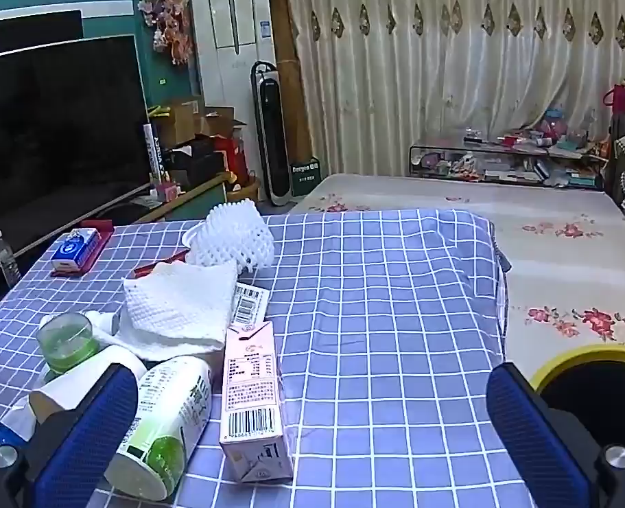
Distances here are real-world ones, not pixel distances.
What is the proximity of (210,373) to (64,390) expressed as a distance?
11.7 centimetres

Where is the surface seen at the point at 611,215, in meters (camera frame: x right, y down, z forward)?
(1.510, -0.190, 1.740)

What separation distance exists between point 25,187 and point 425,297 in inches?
68.74

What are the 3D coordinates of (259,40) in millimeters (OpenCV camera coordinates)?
(-338, -1370, 2455)

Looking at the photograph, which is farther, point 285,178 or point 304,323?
point 285,178

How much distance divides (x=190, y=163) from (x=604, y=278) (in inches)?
78.25

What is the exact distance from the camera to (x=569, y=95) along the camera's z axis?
2.246m

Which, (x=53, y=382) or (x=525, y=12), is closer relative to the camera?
(x=53, y=382)

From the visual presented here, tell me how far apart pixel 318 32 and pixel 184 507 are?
9.788 feet

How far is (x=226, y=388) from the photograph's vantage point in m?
0.269

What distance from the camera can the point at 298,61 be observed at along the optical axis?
2818 mm

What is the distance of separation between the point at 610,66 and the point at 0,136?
3.341 m

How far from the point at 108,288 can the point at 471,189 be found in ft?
6.935

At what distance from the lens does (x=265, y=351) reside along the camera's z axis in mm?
301

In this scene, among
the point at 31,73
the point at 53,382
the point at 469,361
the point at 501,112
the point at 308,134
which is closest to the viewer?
the point at 53,382

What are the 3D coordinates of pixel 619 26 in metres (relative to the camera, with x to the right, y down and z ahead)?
(1.952, -1.437, 1.853)

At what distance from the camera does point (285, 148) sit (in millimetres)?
2607

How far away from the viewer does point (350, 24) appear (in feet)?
8.423

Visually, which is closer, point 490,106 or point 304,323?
point 304,323

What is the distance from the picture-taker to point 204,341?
12.68 inches

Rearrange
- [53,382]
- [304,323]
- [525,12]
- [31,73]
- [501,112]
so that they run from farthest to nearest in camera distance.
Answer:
[501,112] > [525,12] > [31,73] > [304,323] > [53,382]

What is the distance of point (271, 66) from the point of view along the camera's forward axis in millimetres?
2380

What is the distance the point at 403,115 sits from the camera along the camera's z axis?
9.008ft
